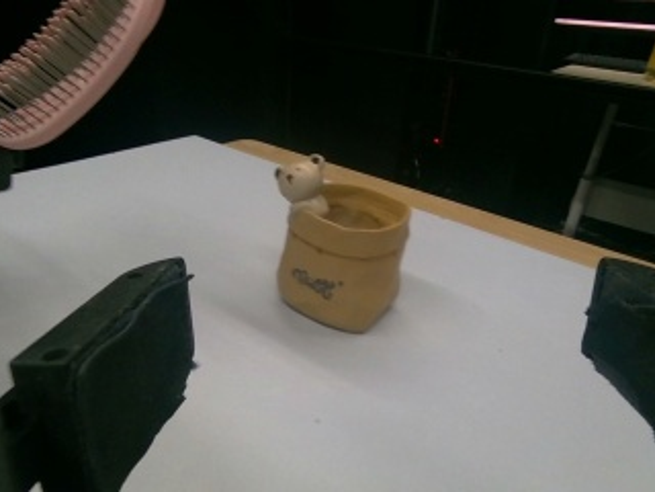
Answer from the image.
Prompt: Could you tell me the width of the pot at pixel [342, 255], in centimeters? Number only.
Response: 7.6

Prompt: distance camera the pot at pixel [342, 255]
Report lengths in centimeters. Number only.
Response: 26.5

